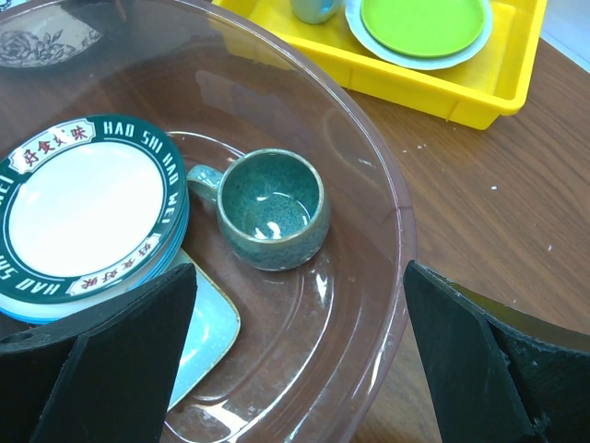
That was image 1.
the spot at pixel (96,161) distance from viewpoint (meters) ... 0.371
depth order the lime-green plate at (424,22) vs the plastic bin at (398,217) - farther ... lime-green plate
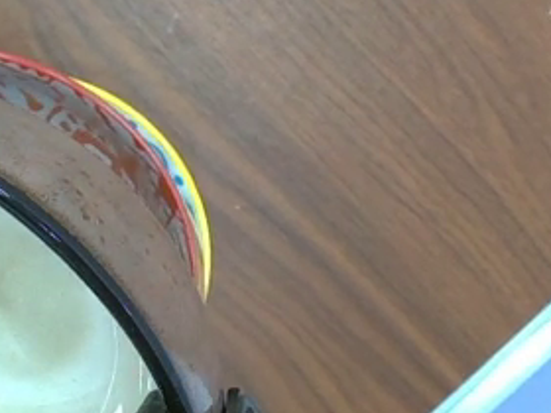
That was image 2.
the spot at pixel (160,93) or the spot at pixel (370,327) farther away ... spot at pixel (370,327)
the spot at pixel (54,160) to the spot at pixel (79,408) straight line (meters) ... 0.073
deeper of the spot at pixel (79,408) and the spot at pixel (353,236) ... spot at pixel (353,236)
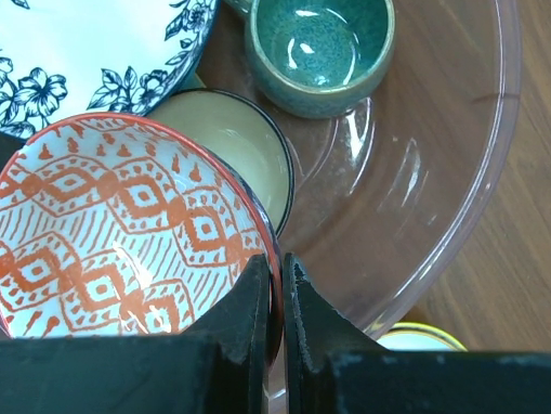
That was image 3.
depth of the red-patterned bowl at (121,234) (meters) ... 0.178
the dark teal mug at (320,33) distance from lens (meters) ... 0.342
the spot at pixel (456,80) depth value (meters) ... 0.355
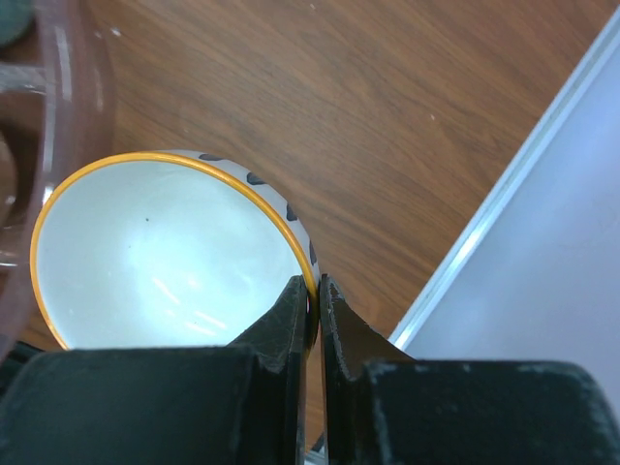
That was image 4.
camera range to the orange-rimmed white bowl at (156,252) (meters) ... 0.176
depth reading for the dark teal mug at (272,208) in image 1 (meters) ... 0.389
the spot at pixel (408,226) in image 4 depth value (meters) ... 0.394
